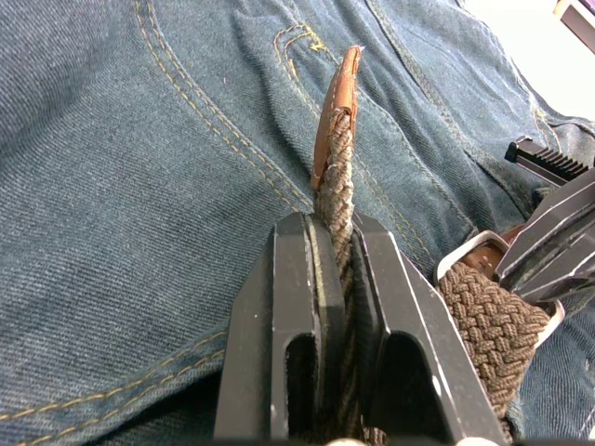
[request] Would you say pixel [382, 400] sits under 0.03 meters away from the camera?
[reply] no
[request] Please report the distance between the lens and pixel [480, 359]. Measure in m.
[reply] Close to 0.100 meters.
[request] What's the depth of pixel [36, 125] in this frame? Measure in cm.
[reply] 10.3 centimeters from the camera.
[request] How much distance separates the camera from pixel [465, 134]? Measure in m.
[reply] That's 0.237 meters.
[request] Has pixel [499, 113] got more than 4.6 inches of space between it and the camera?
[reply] yes
